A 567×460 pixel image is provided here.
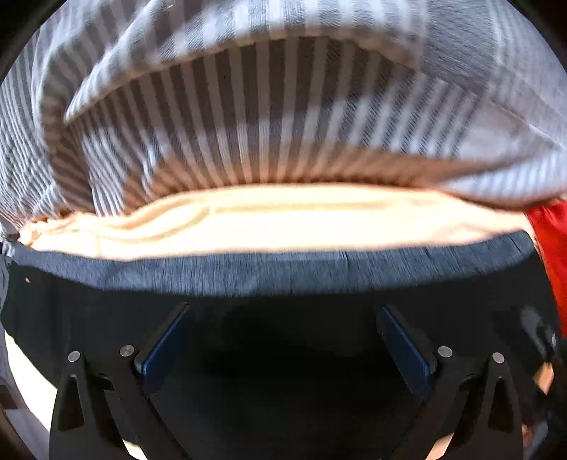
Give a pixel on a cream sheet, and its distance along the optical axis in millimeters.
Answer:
[276, 219], 176 millimeters

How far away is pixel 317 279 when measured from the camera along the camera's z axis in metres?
0.154

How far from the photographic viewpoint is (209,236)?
0.176m

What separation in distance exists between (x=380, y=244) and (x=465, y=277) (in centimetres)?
8.8

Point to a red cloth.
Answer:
(549, 234)

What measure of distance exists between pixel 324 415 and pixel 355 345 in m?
0.054

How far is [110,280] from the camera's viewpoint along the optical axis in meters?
0.168

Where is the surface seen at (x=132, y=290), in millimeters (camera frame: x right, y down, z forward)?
(-140, 45, 161)

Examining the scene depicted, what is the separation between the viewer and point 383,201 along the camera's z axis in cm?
17.1

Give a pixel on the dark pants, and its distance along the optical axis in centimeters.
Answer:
(269,272), 15.8 centimeters

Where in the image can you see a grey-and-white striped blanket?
(248, 117)

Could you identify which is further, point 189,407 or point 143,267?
point 143,267

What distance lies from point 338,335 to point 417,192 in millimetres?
140

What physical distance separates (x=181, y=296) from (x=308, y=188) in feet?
0.436

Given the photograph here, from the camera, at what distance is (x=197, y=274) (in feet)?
0.533

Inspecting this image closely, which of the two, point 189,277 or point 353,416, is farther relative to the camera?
point 189,277

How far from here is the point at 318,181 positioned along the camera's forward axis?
0.539 ft

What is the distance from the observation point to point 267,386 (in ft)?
0.406

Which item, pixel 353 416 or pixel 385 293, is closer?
pixel 353 416

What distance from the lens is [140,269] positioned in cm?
16.9

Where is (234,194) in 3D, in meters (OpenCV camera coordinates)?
(-0.042, -0.038, 0.171)
